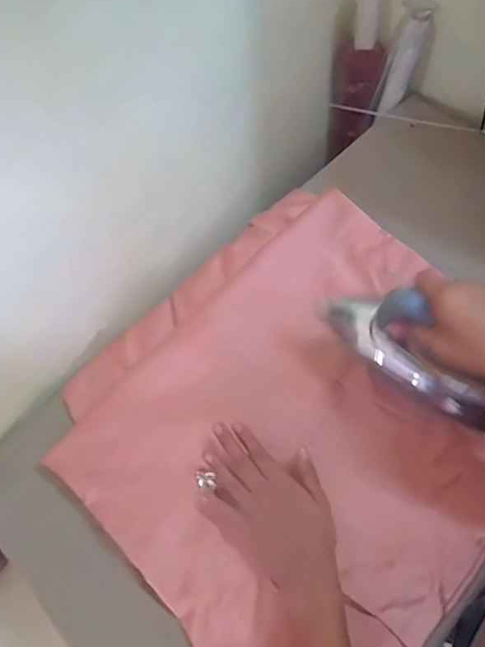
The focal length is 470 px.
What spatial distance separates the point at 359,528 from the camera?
481 millimetres

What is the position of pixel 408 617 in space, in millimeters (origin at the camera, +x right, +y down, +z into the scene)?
(158, 276, 434)

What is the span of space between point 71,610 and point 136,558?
0.078m

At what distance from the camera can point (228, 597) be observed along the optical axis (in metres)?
0.468

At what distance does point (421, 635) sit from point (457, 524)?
0.343ft

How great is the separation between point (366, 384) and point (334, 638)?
249mm

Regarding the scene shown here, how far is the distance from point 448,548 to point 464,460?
0.089 metres

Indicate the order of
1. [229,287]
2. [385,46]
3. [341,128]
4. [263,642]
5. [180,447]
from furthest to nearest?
[341,128], [385,46], [229,287], [180,447], [263,642]

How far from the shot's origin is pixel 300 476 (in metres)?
0.479

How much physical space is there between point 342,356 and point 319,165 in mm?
463

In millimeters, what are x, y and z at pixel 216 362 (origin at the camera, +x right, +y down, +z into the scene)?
(-27, 45, 559)

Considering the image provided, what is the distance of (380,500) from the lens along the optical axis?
487 mm

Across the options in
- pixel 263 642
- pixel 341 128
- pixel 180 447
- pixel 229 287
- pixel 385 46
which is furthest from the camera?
pixel 341 128

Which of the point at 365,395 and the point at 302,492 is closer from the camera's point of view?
the point at 302,492

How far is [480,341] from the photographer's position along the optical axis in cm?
34.8

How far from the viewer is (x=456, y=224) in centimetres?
61.6

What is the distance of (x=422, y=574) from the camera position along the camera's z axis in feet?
1.468

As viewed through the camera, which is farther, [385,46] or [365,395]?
[385,46]

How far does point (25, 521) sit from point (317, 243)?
45.9 centimetres

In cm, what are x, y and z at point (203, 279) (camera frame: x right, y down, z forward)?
(-4.6, -5.8, 61.9)

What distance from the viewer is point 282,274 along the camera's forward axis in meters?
0.595

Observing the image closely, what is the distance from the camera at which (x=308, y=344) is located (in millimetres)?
557

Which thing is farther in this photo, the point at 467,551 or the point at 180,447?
the point at 180,447
